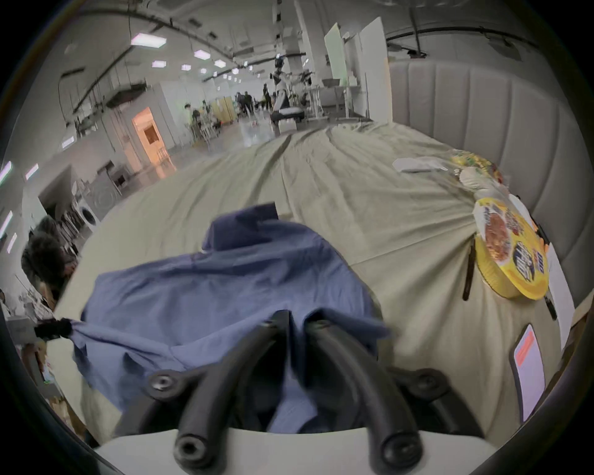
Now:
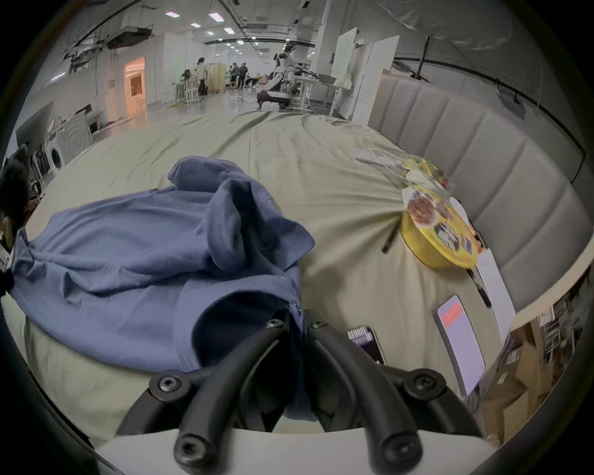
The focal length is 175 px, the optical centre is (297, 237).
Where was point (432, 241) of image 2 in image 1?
[513, 277]
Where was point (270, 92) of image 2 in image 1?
[281, 110]
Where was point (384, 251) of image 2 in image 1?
[466, 298]
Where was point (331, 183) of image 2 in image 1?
[391, 216]
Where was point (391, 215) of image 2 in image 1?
[464, 243]
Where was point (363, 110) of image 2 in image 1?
[377, 103]
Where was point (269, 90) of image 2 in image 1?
[280, 108]
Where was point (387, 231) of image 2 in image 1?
[464, 268]
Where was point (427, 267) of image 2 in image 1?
[503, 299]
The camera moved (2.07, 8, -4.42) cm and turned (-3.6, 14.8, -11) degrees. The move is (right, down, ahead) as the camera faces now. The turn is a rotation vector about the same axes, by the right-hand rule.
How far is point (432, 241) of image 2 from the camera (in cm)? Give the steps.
In image 1: (513, 277)
Lens distortion: too large to triangulate
Depth by eye ≈ 20.0 cm
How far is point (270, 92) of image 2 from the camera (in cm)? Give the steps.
In image 1: (281, 110)
Lens distortion: too large to triangulate
Depth by eye ≈ 271.4 cm
